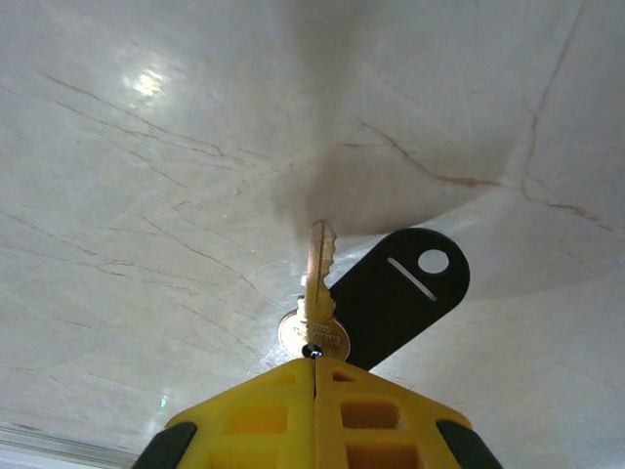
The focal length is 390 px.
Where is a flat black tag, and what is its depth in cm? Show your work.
Pixel: (401, 293)
Endpoints: (344, 328), (456, 245)
Apparent size = sqrt((456 - 344)^2 + (328 - 245)^2) = 139 px
Real size ≈ 3.5 cm
Depth = focal length * real size / apparent size = 390 * 3.5 / 139 = 9.8 cm
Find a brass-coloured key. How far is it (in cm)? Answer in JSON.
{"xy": [317, 282], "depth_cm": 9.0}
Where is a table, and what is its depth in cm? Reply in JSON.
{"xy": [145, 195], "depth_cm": 8.0}
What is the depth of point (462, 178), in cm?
7.2
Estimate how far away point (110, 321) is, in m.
0.118
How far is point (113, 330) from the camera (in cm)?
12.2
